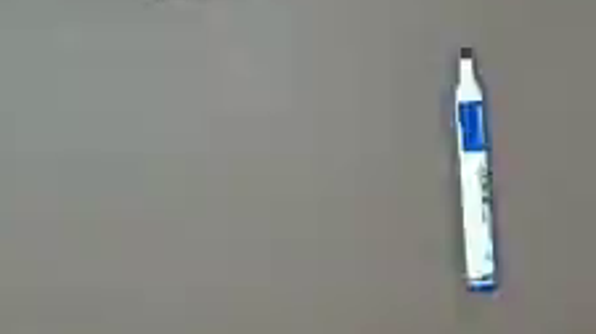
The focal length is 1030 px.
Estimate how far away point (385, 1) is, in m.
0.578
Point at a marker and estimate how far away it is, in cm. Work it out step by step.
Location: (472, 104)
Edges: (467, 49), (482, 292)
Size in pixels = sqrt((482 - 467)^2 + (292 - 49)^2) = 243 px
Real size: about 13.8 cm
Depth = focal length * real size / size in pixels = 1030 * 13.8 / 243 = 58.5 cm
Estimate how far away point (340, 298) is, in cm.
59.8
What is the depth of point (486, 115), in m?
0.582
